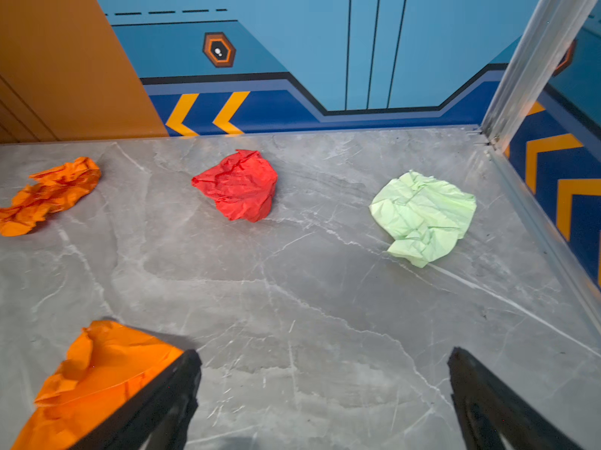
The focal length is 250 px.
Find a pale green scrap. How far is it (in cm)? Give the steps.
Pixel: (424, 211)
Endpoints: (375, 196), (459, 238)
Span in the image = √((459 − 375)² + (238 − 196)²) = 94 px
True span ≈ 10.7 cm
Depth = focal length × true span ÷ span in the image = 250 × 10.7 ÷ 94 = 28.5 cm
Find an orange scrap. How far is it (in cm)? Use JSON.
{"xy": [68, 182], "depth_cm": 34.4}
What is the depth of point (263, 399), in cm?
20.9
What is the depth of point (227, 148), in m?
0.407
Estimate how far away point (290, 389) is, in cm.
21.2
